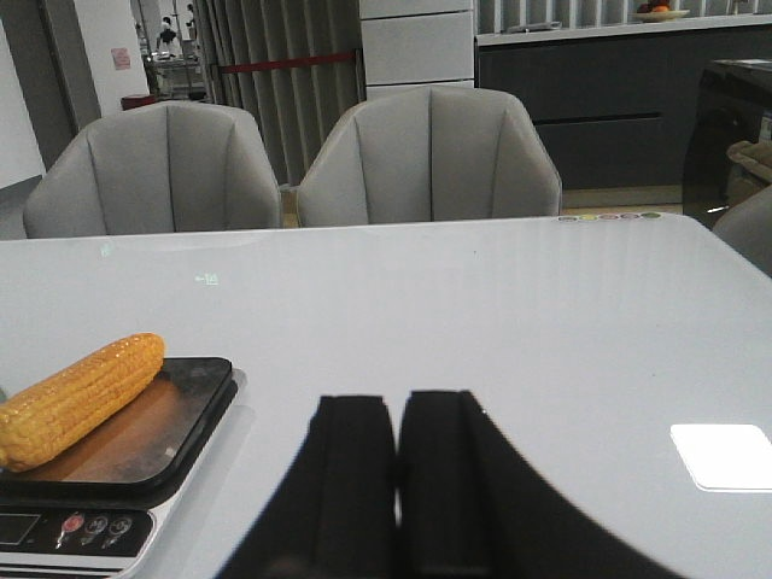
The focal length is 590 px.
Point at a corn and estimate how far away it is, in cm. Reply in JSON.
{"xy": [57, 410], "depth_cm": 36.7}
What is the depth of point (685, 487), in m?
0.362
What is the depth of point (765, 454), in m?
0.383
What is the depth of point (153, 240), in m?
0.916
